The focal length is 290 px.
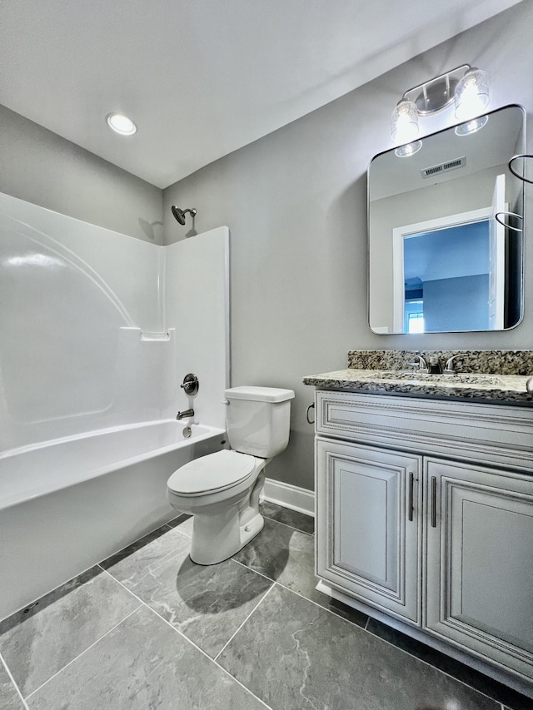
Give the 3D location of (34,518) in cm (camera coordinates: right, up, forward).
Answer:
(-96, -67, 120)

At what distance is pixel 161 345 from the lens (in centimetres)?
246

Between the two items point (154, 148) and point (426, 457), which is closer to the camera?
point (426, 457)

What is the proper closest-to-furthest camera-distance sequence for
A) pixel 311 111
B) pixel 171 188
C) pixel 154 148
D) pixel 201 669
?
pixel 201 669
pixel 311 111
pixel 154 148
pixel 171 188

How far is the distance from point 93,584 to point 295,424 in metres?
1.24

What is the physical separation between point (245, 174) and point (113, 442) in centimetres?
212

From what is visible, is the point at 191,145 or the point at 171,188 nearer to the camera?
the point at 191,145

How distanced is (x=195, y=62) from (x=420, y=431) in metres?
1.98

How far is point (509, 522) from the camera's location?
81 cm

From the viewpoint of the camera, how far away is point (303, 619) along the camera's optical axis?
3.64 feet

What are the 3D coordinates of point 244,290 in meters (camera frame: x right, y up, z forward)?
(-0.16, 0.45, 2.06)

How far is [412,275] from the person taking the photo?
1446 mm

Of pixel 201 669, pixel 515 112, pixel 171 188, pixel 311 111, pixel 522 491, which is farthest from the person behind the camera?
pixel 171 188

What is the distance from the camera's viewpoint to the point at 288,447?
1873 mm

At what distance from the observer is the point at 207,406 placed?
2.22m

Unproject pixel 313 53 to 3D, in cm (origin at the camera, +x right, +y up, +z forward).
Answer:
(23, 147, 141)

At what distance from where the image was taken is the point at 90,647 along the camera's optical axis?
1.01 metres

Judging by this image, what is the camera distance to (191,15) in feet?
4.11

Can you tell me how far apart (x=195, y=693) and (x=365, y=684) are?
0.52 metres

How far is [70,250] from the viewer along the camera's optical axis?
6.32 ft

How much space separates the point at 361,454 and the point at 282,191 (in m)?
1.65

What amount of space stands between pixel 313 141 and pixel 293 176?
215mm

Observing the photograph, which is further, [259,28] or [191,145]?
[191,145]
